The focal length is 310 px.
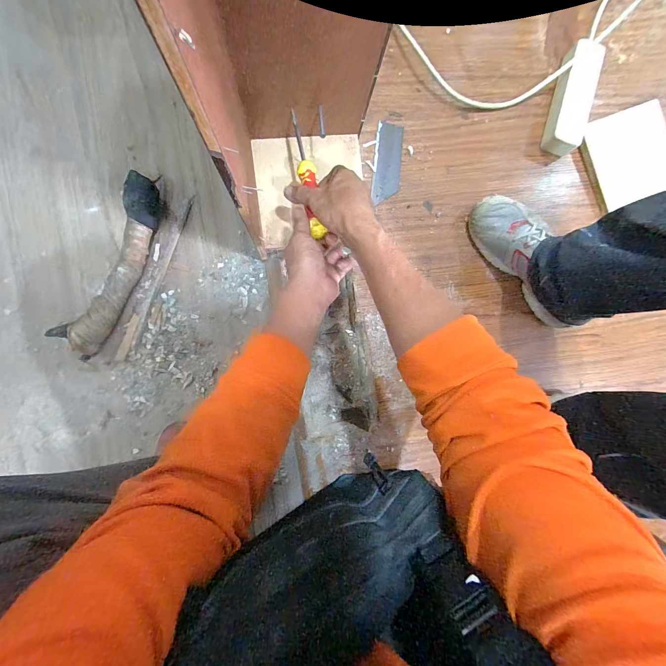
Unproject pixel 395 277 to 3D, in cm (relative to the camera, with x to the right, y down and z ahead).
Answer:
(6.5, -5.8, 32.2)

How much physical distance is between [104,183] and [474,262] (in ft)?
2.23

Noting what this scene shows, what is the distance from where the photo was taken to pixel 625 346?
62.2cm

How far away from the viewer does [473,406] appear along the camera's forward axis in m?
0.25

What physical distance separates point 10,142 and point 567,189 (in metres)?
1.02

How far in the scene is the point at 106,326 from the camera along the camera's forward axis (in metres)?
0.51

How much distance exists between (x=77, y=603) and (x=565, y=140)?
0.86m

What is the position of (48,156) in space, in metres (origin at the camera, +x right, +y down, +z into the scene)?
(-0.486, -0.300, 0.524)

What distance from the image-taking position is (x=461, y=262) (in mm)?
591

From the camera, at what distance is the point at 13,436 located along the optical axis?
0.50 m

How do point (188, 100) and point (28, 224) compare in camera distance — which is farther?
point (28, 224)

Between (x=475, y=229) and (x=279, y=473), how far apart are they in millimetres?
575

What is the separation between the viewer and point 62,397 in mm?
517

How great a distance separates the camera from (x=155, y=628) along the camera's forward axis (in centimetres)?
15.9

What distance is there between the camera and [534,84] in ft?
1.98

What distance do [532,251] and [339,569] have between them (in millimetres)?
541

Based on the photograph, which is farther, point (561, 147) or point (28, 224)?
point (561, 147)

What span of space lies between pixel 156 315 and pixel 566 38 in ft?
3.11

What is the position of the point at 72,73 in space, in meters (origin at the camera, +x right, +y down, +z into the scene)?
(-0.440, -0.438, 0.518)

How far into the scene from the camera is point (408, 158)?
0.58m

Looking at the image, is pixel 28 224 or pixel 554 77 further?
pixel 554 77

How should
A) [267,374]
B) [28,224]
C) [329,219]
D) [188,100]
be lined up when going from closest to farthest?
1. [188,100]
2. [267,374]
3. [329,219]
4. [28,224]

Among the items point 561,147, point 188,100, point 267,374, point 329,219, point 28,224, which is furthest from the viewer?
point 561,147
